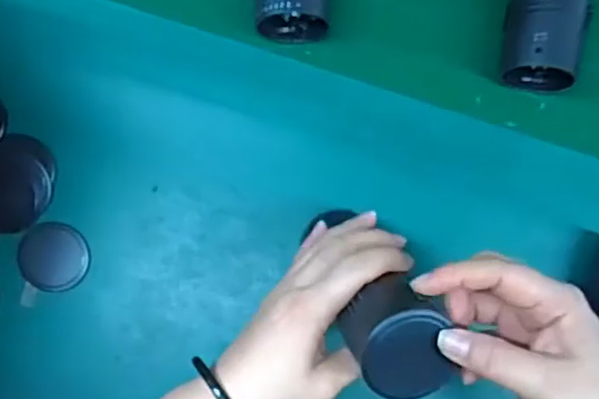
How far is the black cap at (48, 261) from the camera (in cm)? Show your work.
Edge pixels: (16, 257), (90, 257)
Physical size ≈ 5.6 cm
Size in pixels = 90 - 16 = 74 px
Focal length ≈ 660 px
Depth = focal length × physical size / size in pixels = 660 × 5.6 / 74 = 49.9 cm
